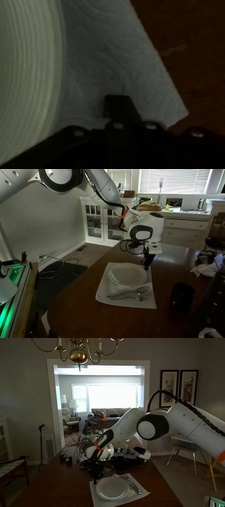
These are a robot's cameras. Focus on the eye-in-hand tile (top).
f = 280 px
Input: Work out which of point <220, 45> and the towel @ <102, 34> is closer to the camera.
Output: towel @ <102, 34>
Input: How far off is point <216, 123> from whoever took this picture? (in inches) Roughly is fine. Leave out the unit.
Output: 8
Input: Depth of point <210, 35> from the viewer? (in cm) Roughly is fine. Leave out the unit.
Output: 18
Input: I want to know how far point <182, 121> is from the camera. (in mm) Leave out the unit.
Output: 192
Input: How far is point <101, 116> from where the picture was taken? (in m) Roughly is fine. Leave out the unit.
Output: 0.17
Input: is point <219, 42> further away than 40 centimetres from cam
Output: no
